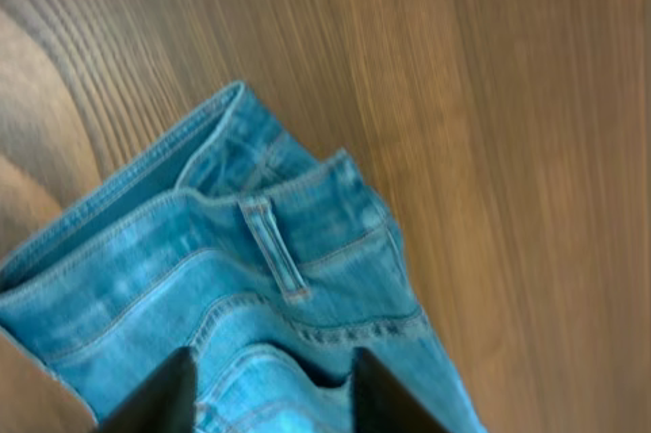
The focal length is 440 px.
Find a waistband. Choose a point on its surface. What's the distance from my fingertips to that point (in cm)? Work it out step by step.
Where the fingertips would meet: at (272, 369), depth ≈ 9.5 cm
Waistband: at (160, 217), depth ≈ 23.6 cm
Ahead = object depth - fingertip depth = 23.6 - 9.5 = 14.1 cm
Right of the fingertips ≈ -6.2 cm
Down from the fingertips ≈ -3.2 cm
Total distance = √(ahead² + right² + down²) = √(14.1² + (-6.2)² + (-3.2)²) = 15.7 cm
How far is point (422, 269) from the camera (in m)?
0.353
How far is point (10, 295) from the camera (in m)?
0.215
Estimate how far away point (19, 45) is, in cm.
20.4
